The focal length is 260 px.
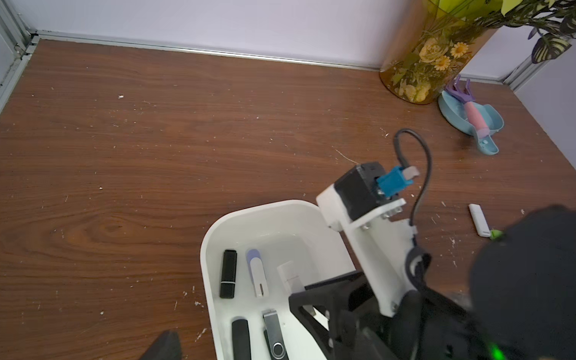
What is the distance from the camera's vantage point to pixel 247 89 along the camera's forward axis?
1.667 feet

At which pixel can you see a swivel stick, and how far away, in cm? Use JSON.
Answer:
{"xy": [275, 339], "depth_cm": 28.7}

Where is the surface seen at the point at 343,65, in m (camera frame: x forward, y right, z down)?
(0.625, 0.128, -0.253)

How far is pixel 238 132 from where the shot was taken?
44.3cm

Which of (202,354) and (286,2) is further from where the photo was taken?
(286,2)

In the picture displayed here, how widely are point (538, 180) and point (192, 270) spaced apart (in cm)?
69.7

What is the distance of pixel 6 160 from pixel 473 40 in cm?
78.6

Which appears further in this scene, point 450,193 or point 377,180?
point 450,193

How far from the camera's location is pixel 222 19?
517 mm

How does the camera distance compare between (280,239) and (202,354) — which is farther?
(280,239)

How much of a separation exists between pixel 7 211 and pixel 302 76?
1.746 ft

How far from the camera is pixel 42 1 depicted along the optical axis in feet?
1.417

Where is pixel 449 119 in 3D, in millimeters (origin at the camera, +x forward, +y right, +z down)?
(597, 353, -125)

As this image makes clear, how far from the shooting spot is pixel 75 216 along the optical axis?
309 mm

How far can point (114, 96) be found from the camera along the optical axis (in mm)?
423

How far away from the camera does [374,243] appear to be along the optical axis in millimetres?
180

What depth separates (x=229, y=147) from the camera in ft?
1.384

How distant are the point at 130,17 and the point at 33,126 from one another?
0.854 ft
